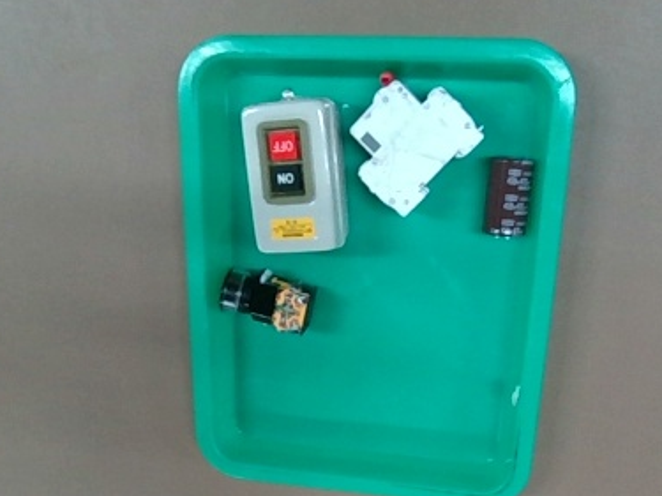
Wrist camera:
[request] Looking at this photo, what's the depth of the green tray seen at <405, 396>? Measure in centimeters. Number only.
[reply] 54
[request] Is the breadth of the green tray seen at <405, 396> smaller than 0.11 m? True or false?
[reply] False
